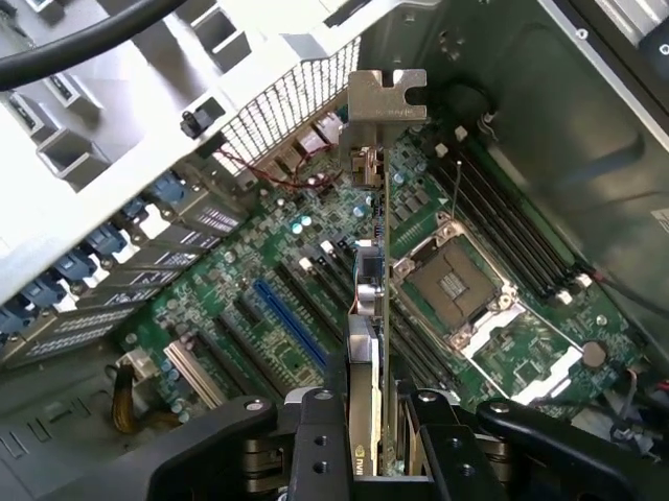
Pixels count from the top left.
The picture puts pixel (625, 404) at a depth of 297 millimetres.
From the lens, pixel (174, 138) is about 175 millimetres away.
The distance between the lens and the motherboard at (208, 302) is 324 millimetres.
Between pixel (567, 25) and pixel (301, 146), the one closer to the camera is pixel (567, 25).
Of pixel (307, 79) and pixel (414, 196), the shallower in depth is pixel (307, 79).
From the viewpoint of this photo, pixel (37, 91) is 340 millimetres away.
